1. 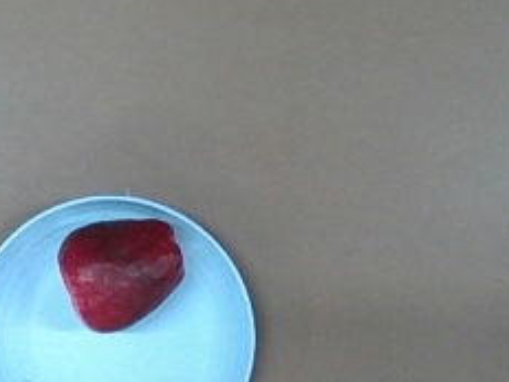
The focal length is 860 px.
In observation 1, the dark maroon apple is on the left.
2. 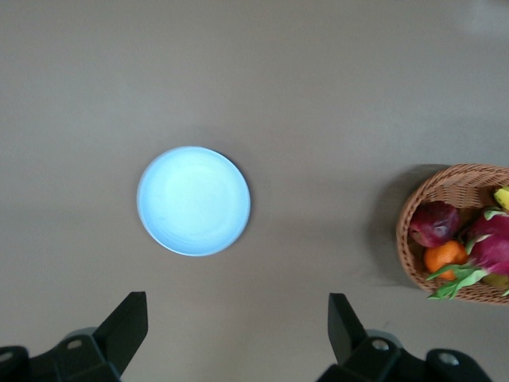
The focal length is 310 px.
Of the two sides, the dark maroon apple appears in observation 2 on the right.
